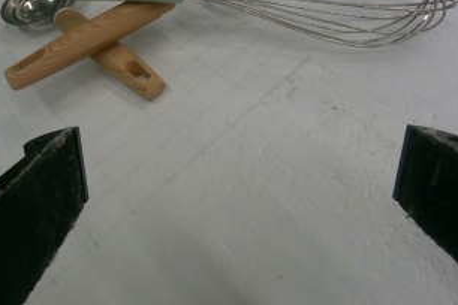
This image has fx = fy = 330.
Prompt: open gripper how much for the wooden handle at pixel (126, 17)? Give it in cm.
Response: Approximately 1.8 centimeters

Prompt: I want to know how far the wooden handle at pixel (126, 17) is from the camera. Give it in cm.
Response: Approximately 21.2 centimeters

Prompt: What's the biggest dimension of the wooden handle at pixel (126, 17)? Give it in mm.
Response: Approximately 104 millimeters

